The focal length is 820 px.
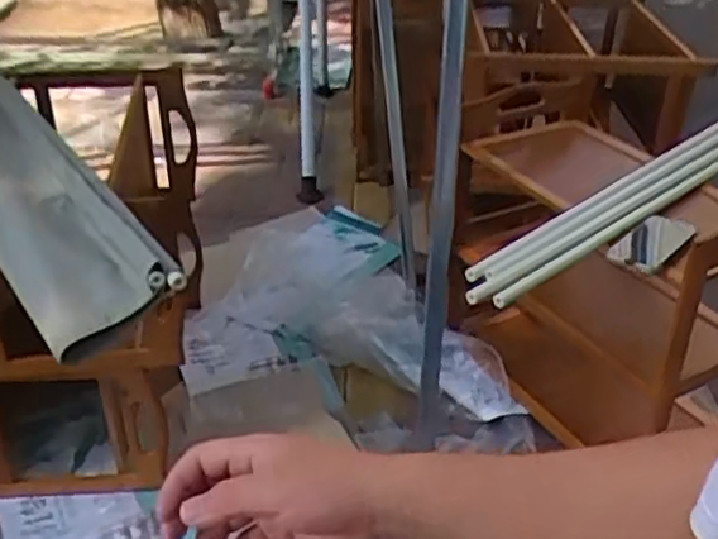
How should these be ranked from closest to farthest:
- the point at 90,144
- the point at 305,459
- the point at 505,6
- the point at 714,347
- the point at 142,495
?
1. the point at 305,459
2. the point at 714,347
3. the point at 142,495
4. the point at 505,6
5. the point at 90,144

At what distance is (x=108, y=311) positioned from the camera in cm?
84.2

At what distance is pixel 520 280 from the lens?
1008 mm

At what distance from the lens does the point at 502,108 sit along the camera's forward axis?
4.585 ft

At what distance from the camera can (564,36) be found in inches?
70.21

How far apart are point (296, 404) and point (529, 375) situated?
421 mm

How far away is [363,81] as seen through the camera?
2.163 m

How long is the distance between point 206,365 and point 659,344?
0.838 m

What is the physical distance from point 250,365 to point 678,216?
0.834 m

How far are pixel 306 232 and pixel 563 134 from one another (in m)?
0.693

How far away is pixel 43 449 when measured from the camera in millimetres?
1417

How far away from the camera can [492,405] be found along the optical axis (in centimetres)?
144.4

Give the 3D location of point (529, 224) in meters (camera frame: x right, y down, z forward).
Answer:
(0.327, -0.086, 1.558)

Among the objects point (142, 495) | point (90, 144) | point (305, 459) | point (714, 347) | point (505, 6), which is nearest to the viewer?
point (305, 459)

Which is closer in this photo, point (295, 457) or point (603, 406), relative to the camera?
point (295, 457)

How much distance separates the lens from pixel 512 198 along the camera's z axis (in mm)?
1543

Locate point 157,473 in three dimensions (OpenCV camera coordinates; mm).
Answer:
(-318, 322, 1304)

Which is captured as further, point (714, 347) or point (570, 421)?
point (570, 421)

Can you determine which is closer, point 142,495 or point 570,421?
point 142,495

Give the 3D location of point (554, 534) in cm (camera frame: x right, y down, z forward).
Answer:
(11.8, 16.0, 48.8)

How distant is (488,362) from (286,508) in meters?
0.953

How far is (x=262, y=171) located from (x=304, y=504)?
185.0cm

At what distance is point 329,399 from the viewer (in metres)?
1.465
